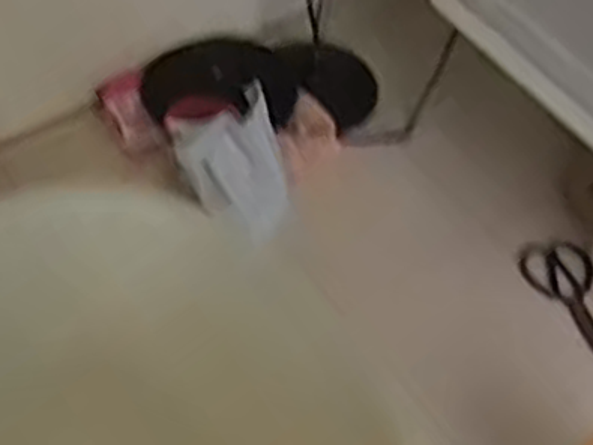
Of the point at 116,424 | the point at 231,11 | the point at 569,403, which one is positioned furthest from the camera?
the point at 231,11

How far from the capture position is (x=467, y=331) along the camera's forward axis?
61.69 inches

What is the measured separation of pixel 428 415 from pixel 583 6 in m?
0.621

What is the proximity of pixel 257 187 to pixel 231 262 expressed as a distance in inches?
34.50

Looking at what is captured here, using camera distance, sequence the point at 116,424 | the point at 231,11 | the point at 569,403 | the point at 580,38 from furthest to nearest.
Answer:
1. the point at 231,11
2. the point at 569,403
3. the point at 580,38
4. the point at 116,424

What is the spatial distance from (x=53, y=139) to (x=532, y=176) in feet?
2.702

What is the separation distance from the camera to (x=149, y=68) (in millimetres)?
1731

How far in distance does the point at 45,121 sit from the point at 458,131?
714mm

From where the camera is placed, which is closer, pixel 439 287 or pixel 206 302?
pixel 206 302

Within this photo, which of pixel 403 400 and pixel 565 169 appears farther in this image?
pixel 565 169

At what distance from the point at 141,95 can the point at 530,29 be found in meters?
0.699

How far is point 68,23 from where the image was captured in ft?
5.474

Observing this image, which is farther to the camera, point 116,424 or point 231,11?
point 231,11

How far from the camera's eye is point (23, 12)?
1646 mm

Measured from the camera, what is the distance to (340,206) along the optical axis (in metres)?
1.628

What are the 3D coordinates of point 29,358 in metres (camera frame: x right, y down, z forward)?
(-0.174, 0.089, 0.664)

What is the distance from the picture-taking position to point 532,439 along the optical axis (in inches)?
59.03

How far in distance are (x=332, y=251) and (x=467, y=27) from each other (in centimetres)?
39.7

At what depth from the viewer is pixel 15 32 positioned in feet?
5.441

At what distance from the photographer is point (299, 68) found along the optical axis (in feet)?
5.831

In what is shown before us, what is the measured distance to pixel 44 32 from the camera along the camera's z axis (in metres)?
1.667

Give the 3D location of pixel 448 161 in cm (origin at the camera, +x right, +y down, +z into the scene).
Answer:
(26.8, -10.8, 186.3)

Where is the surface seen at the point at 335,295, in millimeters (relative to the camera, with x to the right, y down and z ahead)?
(58, 110, 1562)
